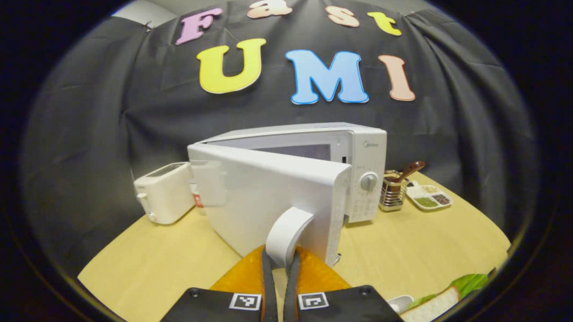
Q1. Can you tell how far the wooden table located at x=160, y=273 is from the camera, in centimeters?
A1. 23.0 centimeters.

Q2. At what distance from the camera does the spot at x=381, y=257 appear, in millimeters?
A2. 276 millimeters.

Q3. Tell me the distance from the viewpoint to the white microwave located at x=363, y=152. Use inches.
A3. 13.3 inches.

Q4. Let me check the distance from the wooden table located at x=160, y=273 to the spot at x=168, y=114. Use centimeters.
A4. 76.3 centimeters.

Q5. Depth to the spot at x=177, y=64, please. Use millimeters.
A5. 627 millimeters.

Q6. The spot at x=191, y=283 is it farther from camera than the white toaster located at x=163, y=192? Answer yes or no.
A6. No.

